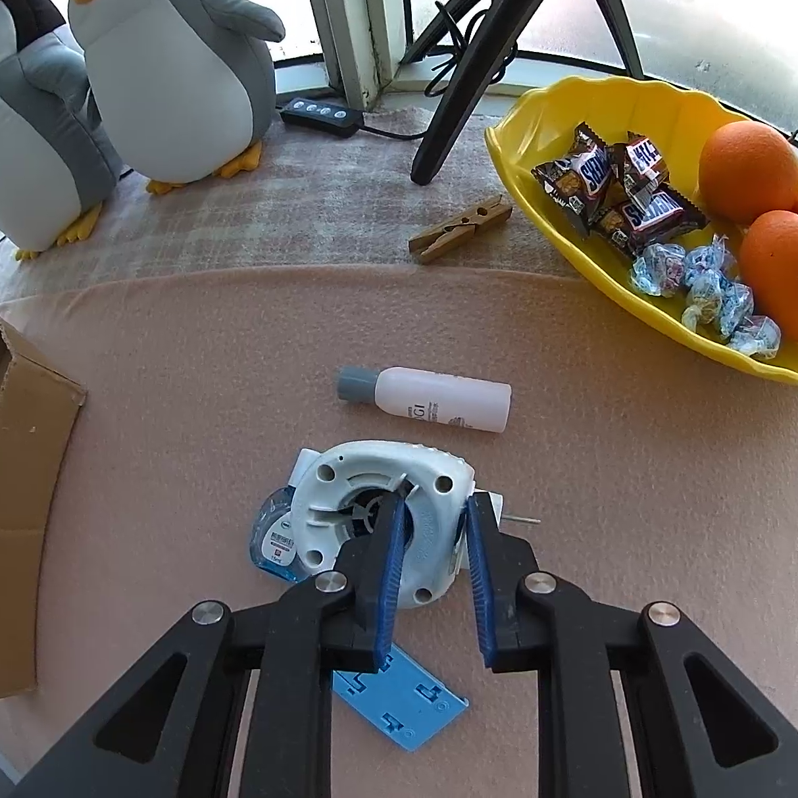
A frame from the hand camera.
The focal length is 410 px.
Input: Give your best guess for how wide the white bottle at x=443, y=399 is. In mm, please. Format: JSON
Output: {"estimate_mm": 21}
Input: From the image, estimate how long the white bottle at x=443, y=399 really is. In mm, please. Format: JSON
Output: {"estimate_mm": 73}
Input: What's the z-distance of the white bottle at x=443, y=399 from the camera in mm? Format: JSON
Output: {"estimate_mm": 162}
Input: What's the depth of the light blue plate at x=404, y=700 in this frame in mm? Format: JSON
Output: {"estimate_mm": 138}
